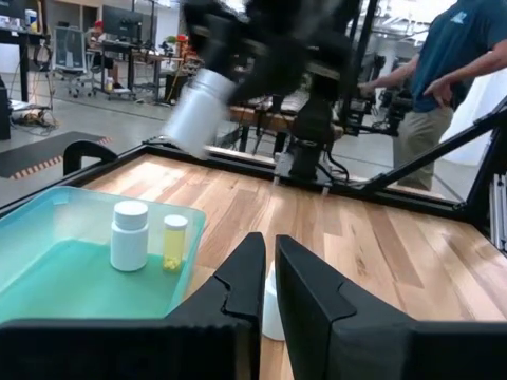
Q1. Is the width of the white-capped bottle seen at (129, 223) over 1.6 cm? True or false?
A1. true

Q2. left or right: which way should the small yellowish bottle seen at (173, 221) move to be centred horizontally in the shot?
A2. right

